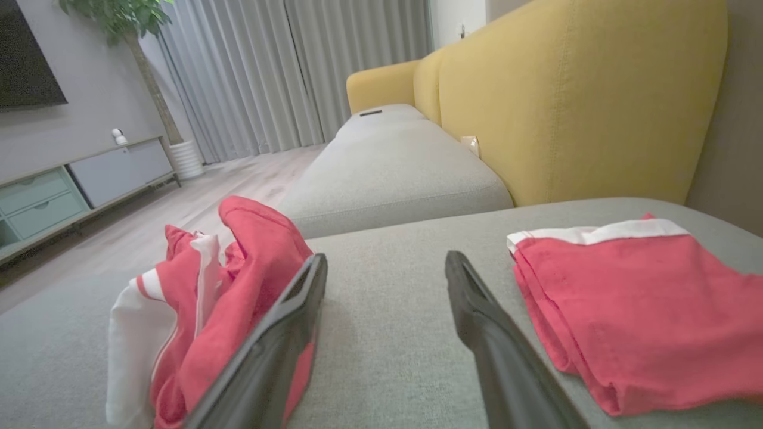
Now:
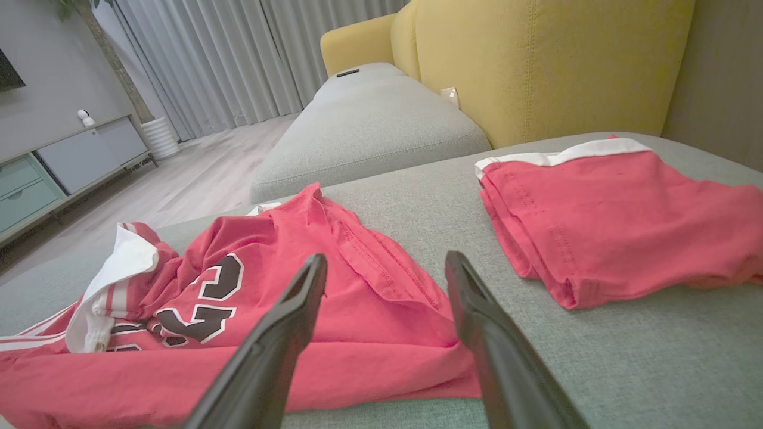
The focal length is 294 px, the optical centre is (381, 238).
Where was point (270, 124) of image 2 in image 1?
[292, 154]
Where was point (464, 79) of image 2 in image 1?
[486, 131]
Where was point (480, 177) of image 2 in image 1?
[513, 251]
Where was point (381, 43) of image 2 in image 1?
[404, 86]
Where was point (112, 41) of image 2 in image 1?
[153, 68]
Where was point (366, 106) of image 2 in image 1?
[388, 150]
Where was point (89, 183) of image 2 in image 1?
[114, 198]
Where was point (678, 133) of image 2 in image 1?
[705, 199]
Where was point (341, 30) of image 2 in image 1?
[367, 73]
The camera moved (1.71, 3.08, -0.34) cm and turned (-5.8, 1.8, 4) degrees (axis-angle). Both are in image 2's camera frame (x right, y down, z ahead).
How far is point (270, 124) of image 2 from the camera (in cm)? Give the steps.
In image 1: (292, 154)
Lens distortion: small
Without the rotation = (292, 154) rotated by (5.8, -1.8, -4) degrees = (272, 127)
Disparity in y = 127 - 124 = 3 px, too small to triangulate
Depth by eye ≈ 315.1 cm
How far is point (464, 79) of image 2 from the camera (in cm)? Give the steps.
In image 1: (486, 131)
Lens distortion: small
Without the rotation = (486, 131) rotated by (5.8, -1.8, -4) degrees = (471, 90)
Disparity in y = 90 - 79 = 11 px
Pixels from centre = 90 - 238 = -148 px
Depth = (focal length × move down - pixels from centre × move ahead) / disparity = (294 × 3.08 - (-148) × (-0.34)) / 11 = (905.52 - 50.32) / 11 = 855.2 / 11 = 77.7 cm
